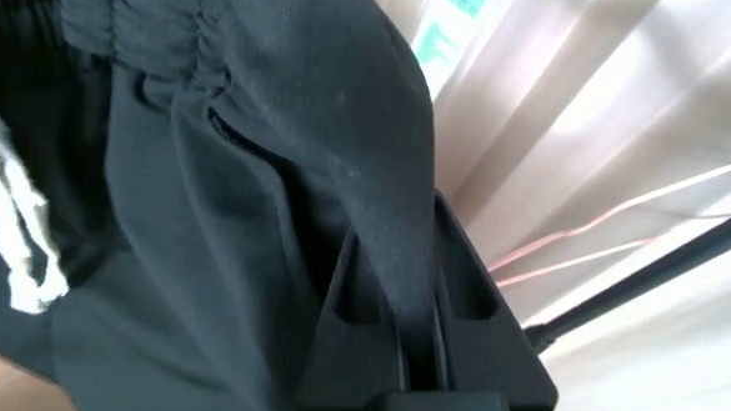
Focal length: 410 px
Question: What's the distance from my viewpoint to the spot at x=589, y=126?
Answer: 55 cm.

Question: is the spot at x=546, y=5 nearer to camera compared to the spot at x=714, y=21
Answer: Nope.

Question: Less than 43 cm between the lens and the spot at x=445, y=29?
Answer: Nope.

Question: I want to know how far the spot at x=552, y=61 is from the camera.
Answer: 56 cm.

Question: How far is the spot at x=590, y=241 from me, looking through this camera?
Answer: 60 cm.

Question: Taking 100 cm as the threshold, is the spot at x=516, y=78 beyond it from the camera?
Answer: Nope.

